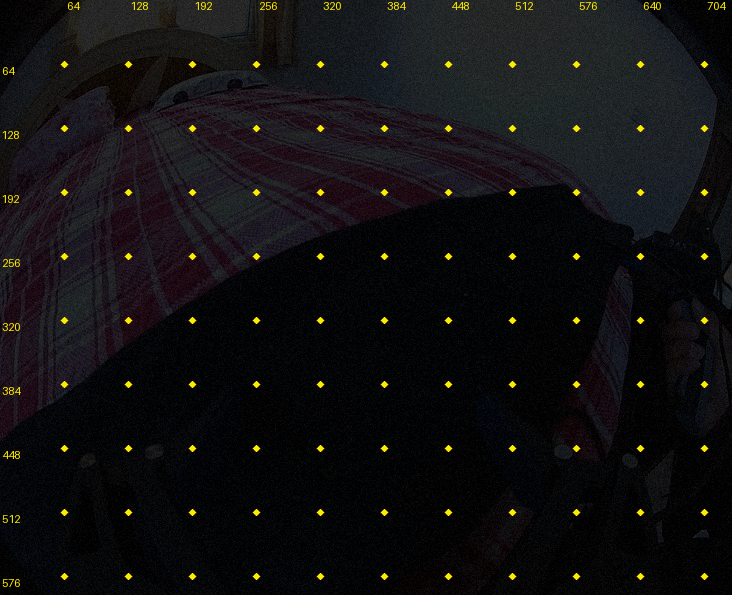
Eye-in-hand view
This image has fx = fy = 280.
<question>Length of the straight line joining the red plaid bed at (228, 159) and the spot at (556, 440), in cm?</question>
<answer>approx 41.0 centimeters</answer>
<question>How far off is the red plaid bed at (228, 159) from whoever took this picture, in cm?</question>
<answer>Depth: 28.4 centimeters.</answer>
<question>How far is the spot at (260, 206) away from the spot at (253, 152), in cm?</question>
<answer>The distance is about 17.4 centimeters.</answer>
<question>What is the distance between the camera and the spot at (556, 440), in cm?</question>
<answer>Roughly 11.1 centimeters.</answer>
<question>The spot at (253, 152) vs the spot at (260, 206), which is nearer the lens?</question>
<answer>The nearer one is the spot at (260, 206).</answer>
